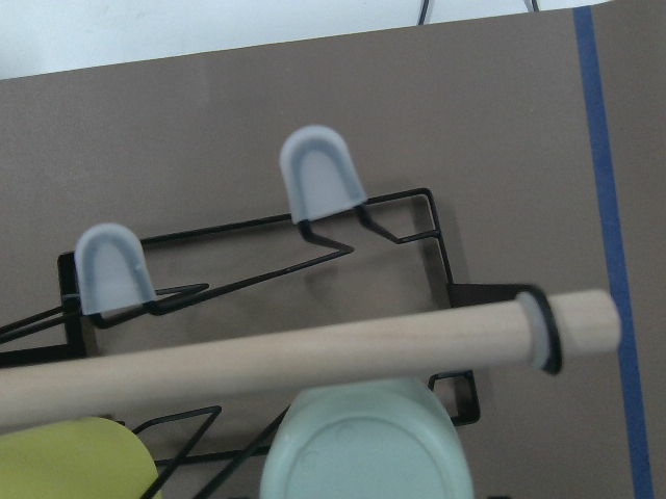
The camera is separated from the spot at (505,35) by 28.9cm.
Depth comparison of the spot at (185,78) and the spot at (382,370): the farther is the spot at (185,78).
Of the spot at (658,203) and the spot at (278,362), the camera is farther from the spot at (658,203).
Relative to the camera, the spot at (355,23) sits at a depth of 40.6cm.
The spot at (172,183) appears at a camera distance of 30.5cm.
